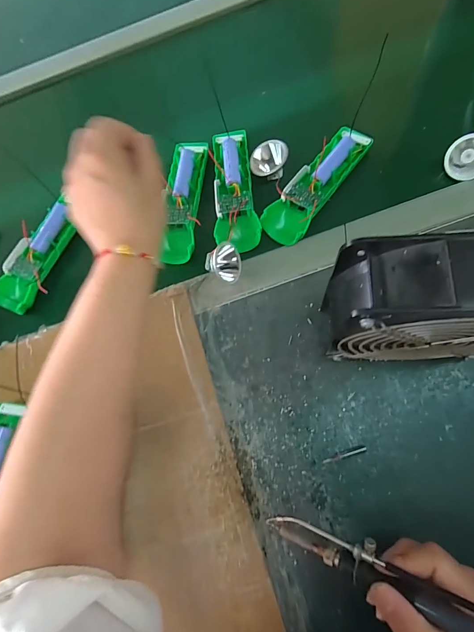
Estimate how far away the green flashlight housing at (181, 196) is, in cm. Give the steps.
Edges: (191, 143), (173, 265)
True size ≈ 14.7 cm
Size in the image = √((191 - 173)² + (265 - 143)²) = 123 px
Focal length ≈ 330 px
Depth = focal length · true size / size in the image = 330 · 14.7 / 123 = 39.4 cm
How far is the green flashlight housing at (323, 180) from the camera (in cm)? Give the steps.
Edges: (354, 130), (272, 239)
True size ≈ 15.6 cm
Size in the image = √((354 - 272)² + (239 - 130)²) = 136 px
Depth = focal length · true size / size in the image = 330 · 15.6 / 136 = 37.9 cm
